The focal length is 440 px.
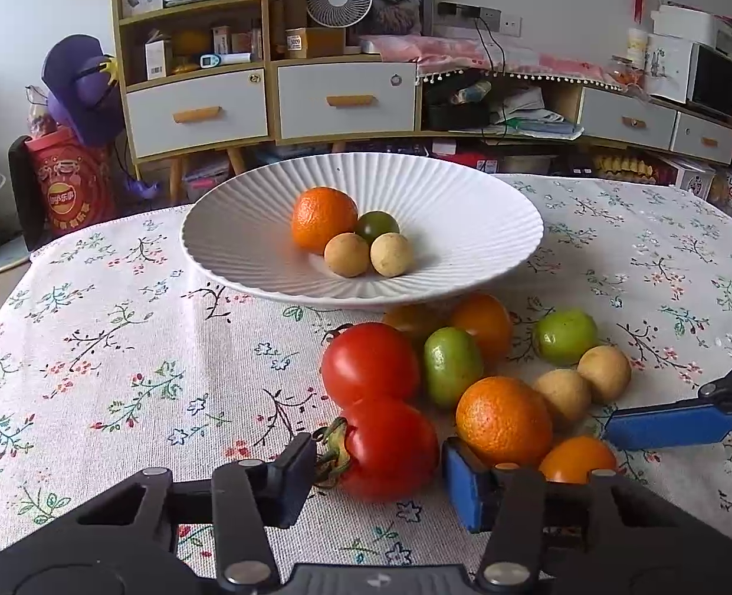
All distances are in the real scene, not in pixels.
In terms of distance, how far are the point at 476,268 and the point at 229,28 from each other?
3.745ft

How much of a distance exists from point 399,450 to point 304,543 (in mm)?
45

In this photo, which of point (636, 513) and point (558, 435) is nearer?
point (636, 513)

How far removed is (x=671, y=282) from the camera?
0.856ft

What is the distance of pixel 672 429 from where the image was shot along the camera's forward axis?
0.412 feet

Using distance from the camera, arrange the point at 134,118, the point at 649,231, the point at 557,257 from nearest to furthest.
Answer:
the point at 557,257
the point at 649,231
the point at 134,118

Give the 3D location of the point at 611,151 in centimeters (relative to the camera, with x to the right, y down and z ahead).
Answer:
(84.0, -52.7, 129.9)

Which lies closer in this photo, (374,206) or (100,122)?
(374,206)

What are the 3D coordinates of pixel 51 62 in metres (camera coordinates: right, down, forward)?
(-0.792, -0.620, 0.777)

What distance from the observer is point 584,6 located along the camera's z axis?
1.18 meters

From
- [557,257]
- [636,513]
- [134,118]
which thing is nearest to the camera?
[636,513]

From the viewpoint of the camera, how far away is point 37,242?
1.01 metres

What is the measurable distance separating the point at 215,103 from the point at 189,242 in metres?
0.92

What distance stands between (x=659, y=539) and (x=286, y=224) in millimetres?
262

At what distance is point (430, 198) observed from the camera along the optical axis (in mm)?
298

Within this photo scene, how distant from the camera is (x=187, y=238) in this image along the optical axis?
215mm

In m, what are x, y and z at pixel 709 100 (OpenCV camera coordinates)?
(1.246, -0.776, 1.131)

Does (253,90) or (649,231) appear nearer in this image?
(649,231)

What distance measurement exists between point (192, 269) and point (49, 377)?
0.372 feet

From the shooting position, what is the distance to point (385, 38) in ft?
3.41

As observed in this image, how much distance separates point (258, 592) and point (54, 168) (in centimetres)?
128.2

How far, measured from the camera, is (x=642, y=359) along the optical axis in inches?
7.72

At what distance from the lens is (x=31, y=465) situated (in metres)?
0.14
